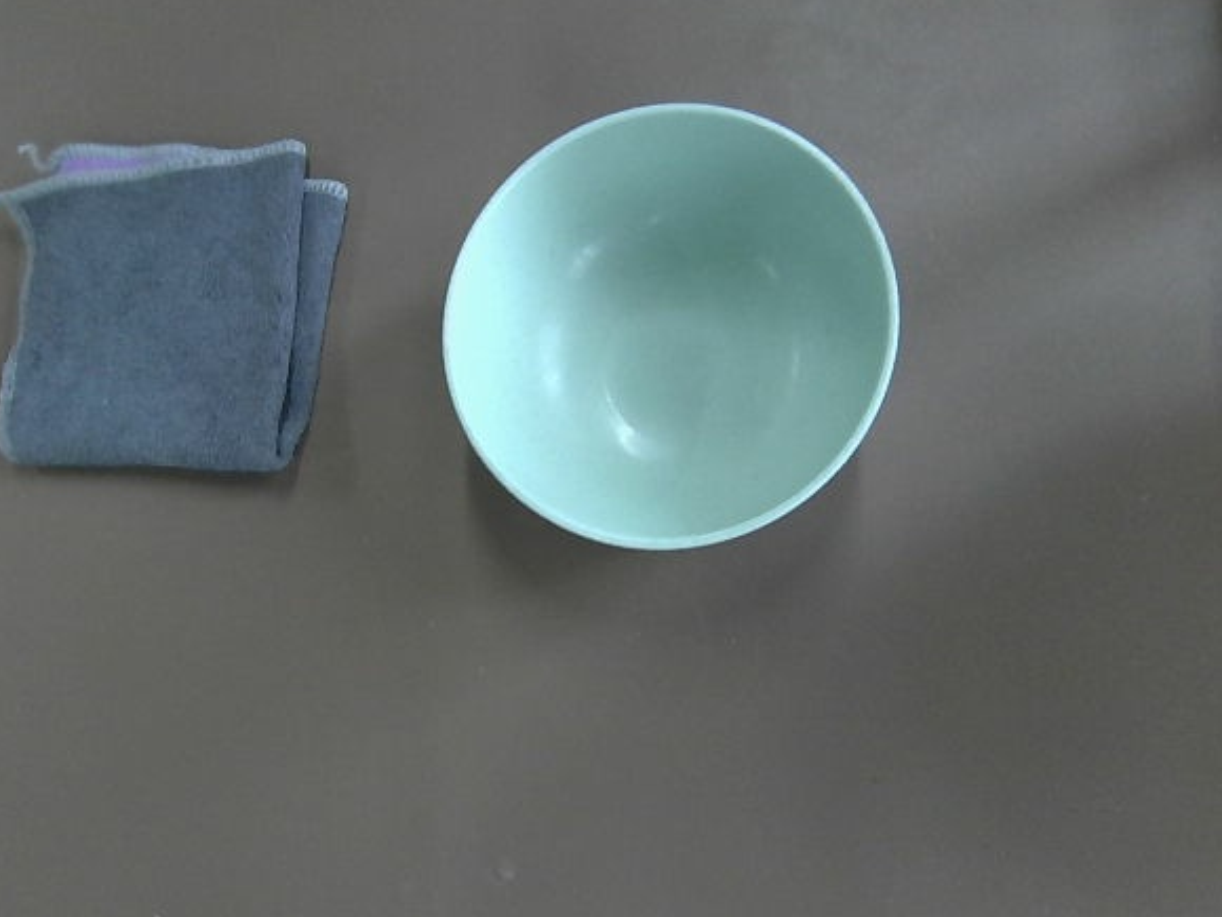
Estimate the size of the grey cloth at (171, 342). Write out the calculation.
Real span ~ 12.9 cm
Edge pixels: (168, 146), (174, 466)
Span in the image = sqrt((174 - 168)**2 + (466 - 146)**2) = 320 px
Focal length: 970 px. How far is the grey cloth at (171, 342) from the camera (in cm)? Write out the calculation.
Distance = focal length * real span / span in the image = 970 * 12.9 / 320 = 39.1 cm
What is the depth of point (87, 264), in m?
0.39
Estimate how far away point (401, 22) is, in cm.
38.5
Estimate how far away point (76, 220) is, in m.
0.39
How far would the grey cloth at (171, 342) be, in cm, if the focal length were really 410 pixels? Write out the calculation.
Distance = focal length * real span / span in the image = 410 * 12.9 / 320 = 16.5 cm
